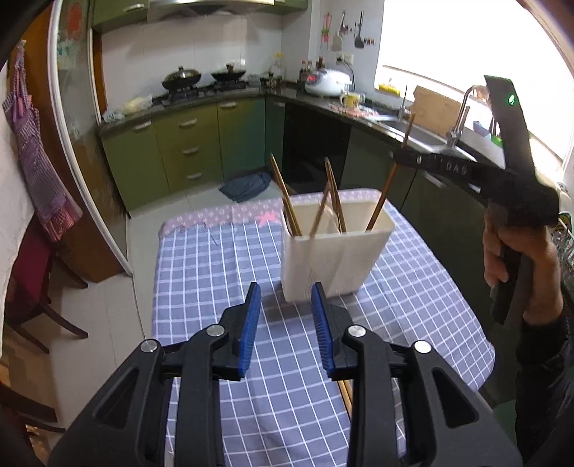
Query: i need the depth for the blue checked tablecloth at 222,273
Result: Approx. 15.1 inches
Query: Give me the depth of pixel 386,263.
Result: Approx. 16.4 inches
Query: Give an estimate of the distance between the blue checked tablecloth at 222,273 and the white utensil holder at 334,252.
Result: Approx. 8.5 inches
Query: Depth to the white utensil holder at 334,252, please.
Result: Approx. 10.4 inches
Query: Depth comparison between pixel 215,348 and pixel 144,157: which is farther?
Result: Pixel 144,157
Query: Which is closest to the camera between pixel 178,206 and pixel 140,129?
Result: Pixel 140,129
